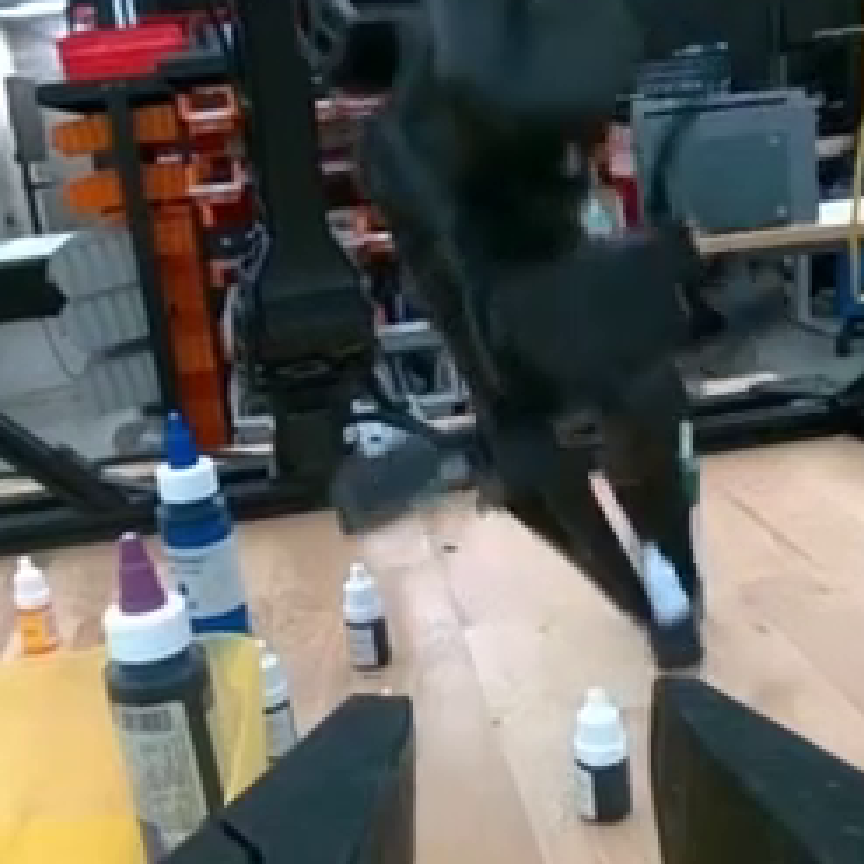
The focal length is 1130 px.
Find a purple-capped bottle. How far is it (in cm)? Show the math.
Location: (159, 666)
Edge pixels: (113, 702), (210, 685)
Span in the image = √((210 - 113)² + (702 - 685)²) = 98 px
Physical span ≈ 3.1 cm
Distance from the camera = focal length × physical span / span in the image = 1130 × 3.1 / 98 = 35.7 cm
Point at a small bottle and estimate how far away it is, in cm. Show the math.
Location: (603, 743)
Edge pixels: (603, 690), (603, 820)
Span in the image = 820 - 690 = 130 px
Physical span ≈ 4.5 cm
Distance from the camera = focal length × physical span / span in the image = 1130 × 4.5 / 130 = 39.1 cm
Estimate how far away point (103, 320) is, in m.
2.78
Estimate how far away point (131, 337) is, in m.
2.77
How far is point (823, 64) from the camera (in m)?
3.61
